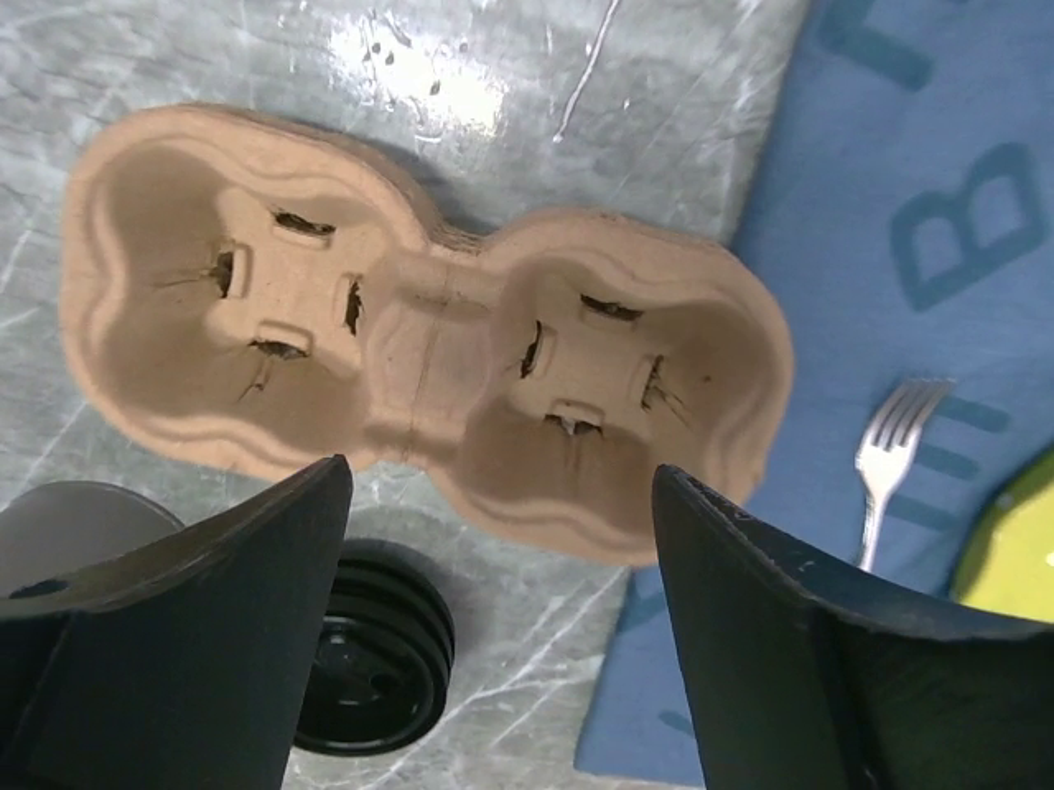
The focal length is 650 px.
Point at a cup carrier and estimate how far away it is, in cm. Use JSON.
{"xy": [419, 313], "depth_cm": 18.7}
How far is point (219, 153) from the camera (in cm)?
16.9
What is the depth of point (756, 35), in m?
0.215
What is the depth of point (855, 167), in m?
0.222
